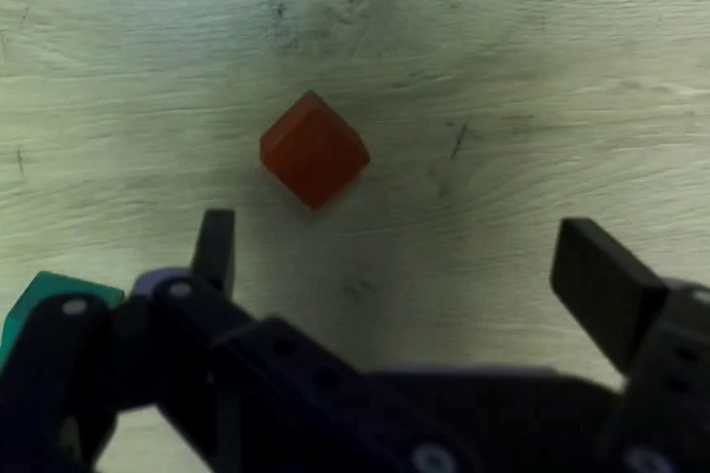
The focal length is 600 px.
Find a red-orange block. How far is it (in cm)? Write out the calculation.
Position in the image: (311, 146)
Edge pixels: (283, 181), (344, 121)
Size in the image = √((344 - 283)² + (181 - 121)²) = 86 px
True size ≈ 4.2 cm
Distance from the camera = focal length × true size / size in the image = 600 × 4.2 / 86 = 29.3 cm
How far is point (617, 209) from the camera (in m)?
0.344
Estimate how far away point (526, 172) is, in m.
0.336
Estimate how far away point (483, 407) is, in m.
0.088
